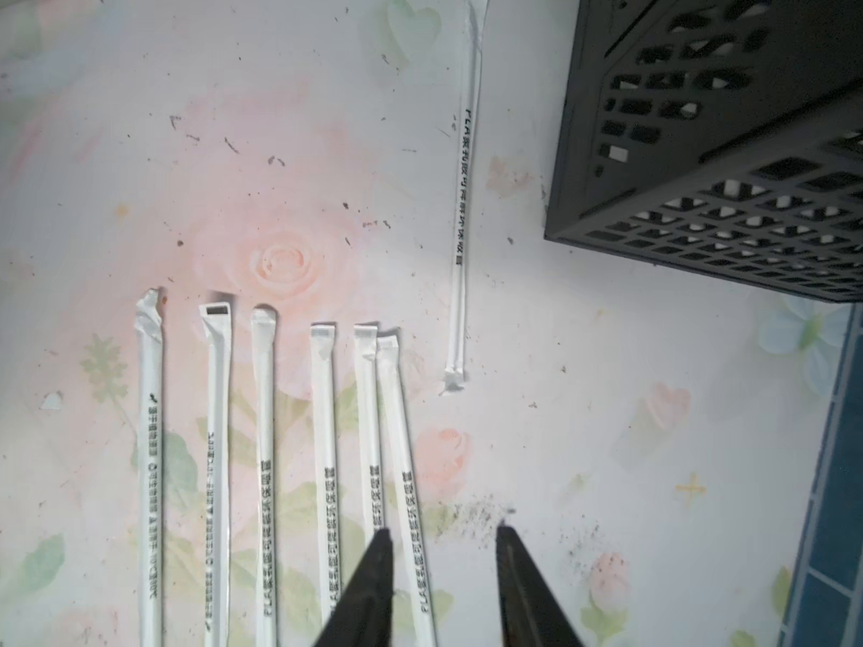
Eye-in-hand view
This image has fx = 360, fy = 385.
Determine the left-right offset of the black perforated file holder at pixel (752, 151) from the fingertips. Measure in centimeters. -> 10.2cm to the right
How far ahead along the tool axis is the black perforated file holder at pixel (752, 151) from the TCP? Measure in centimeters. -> 7.0cm
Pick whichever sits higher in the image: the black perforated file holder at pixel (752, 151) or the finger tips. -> the black perforated file holder at pixel (752, 151)
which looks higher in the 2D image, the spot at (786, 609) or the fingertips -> the fingertips
